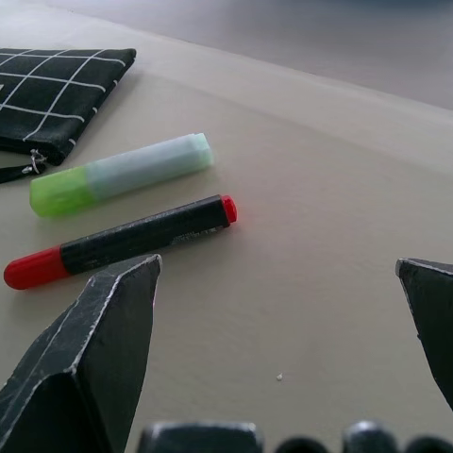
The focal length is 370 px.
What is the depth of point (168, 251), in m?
0.189
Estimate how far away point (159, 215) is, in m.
0.190
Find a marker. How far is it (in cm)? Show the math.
Position in the image: (125, 241)
Endpoints: (5, 280), (235, 207)
Apparent size = sqrt((235 - 5)^2 + (280 - 207)^2) = 241 px
Physical size: about 11.9 cm
Depth = focal length * physical size / apparent size = 370 * 11.9 / 241 = 18.3 cm
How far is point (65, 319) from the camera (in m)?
0.065
